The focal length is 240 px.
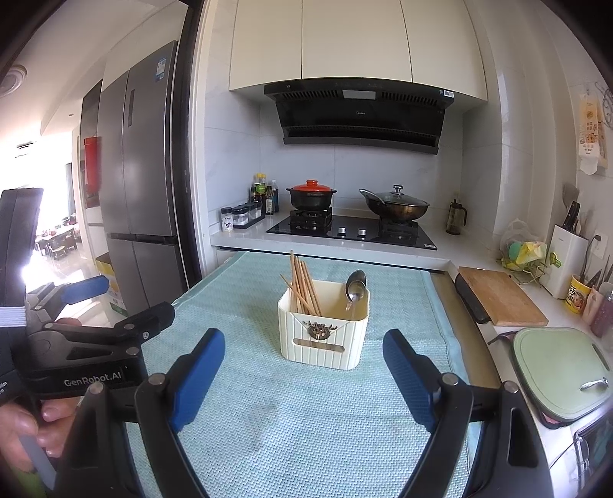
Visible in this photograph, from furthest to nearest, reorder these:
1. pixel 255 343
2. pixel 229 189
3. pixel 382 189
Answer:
pixel 382 189 → pixel 229 189 → pixel 255 343

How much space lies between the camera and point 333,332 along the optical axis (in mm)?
390

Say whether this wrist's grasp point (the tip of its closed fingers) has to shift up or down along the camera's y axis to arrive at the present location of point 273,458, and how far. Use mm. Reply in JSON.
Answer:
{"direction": "down", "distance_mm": 245}

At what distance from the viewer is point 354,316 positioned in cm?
45.7

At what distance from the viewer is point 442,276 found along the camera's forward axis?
0.773 metres

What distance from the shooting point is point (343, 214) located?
1.392m

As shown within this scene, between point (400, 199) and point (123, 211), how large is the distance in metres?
1.517

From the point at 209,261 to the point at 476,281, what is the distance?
1.073 m

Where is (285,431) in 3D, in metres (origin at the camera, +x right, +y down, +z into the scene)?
(-0.027, 0.260, 0.300)

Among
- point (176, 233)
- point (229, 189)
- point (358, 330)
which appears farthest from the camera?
point (229, 189)

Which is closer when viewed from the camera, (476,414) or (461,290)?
(476,414)

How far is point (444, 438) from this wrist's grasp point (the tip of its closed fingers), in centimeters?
9.3

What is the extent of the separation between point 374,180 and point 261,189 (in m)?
0.663

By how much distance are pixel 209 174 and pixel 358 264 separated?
0.752m

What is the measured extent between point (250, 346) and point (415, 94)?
1.125 meters

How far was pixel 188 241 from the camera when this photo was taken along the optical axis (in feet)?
3.247

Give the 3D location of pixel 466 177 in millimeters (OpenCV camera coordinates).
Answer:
(908, -486, 1006)

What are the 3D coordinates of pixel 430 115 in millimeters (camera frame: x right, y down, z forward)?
(640, -751, 875)

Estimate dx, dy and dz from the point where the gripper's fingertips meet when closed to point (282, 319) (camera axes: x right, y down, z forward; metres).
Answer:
(-0.036, 0.060, 0.281)

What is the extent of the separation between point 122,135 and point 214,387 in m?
1.400

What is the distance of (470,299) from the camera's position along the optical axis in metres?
0.548

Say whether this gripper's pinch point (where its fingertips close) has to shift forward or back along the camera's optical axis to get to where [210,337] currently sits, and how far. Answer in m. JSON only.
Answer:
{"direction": "back", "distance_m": 0.019}

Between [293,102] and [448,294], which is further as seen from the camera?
[293,102]

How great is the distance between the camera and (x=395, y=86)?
0.741m

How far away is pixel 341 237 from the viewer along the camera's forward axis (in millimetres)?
983

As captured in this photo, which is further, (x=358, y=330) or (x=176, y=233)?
(x=176, y=233)

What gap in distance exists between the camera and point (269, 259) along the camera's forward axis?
90.8cm
